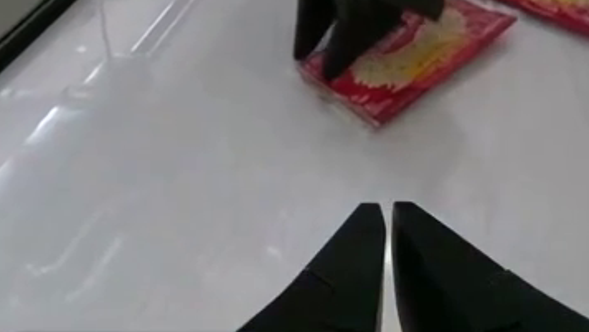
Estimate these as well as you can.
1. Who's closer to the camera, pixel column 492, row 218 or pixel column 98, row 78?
Pixel column 492, row 218
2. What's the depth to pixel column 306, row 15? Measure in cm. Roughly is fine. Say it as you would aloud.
Forty-three centimetres
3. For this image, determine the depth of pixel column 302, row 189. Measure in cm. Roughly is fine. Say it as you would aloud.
Thirty-eight centimetres
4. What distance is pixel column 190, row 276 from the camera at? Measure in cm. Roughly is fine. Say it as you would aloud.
Thirty-five centimetres
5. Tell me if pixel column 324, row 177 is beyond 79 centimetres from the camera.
No
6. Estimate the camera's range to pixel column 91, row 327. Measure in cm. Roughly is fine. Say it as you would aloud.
Thirty-four centimetres
